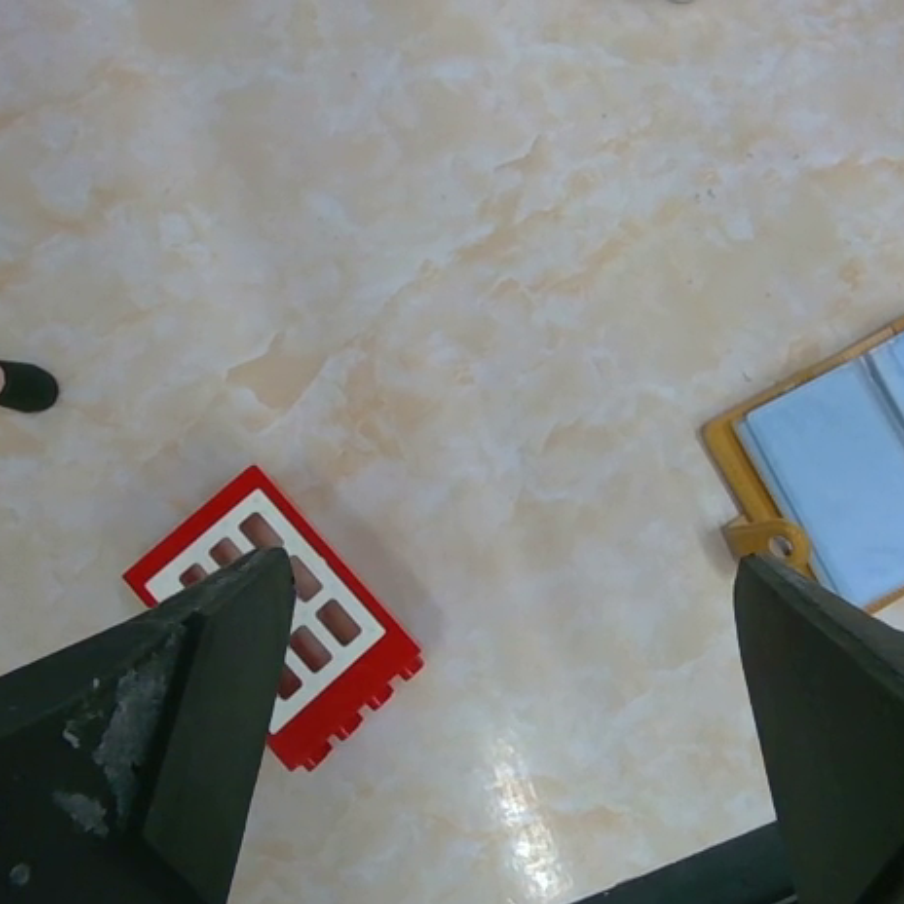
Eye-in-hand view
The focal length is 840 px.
Input: Project the fingertip-to-red block @ [355, 675] vector onto the approach axis: how long is it?
Output: around 60 millimetres
Input: For alignment with the red block @ [355, 675], would you move the gripper left or right?
Output: left
